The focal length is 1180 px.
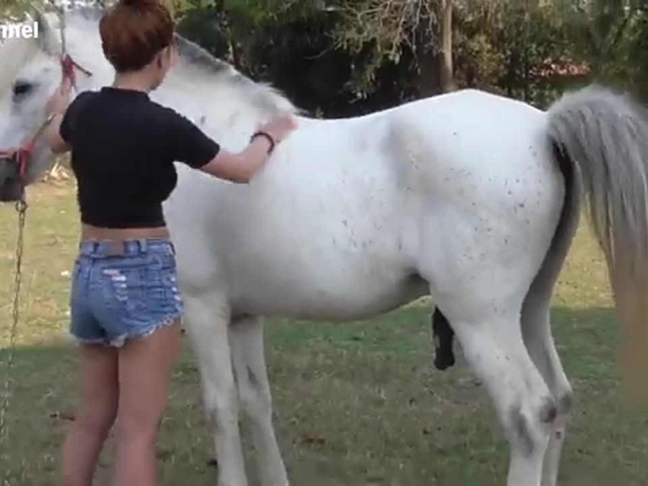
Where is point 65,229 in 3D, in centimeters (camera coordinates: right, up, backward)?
(-311, 17, -1423)

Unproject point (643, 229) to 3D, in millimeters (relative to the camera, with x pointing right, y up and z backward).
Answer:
(1009, 42, -3721)

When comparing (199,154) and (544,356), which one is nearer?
(199,154)

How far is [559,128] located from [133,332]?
152 cm

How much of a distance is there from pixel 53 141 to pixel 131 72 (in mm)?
450

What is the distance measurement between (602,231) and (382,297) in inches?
30.1

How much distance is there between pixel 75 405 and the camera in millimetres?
5996

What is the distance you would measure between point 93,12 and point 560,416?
7.65 feet

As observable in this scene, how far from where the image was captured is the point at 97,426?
3518 millimetres

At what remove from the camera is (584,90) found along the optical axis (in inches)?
155

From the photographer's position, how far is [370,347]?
280 inches

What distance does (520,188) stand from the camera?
12.3 ft

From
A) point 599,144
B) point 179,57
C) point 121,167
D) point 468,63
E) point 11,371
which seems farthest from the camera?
point 468,63

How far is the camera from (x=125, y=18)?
3.14 meters

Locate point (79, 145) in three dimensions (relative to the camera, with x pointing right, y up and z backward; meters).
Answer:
(-0.66, 0.26, -3.21)

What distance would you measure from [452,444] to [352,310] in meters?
1.32

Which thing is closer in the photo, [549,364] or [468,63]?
[549,364]

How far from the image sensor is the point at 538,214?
3.78 metres

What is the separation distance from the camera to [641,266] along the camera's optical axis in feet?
12.3

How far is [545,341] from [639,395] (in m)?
0.42

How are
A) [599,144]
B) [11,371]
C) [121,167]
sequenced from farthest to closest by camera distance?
[11,371], [599,144], [121,167]

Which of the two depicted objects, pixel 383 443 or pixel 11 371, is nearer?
pixel 383 443

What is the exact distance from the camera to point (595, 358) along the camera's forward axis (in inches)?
260
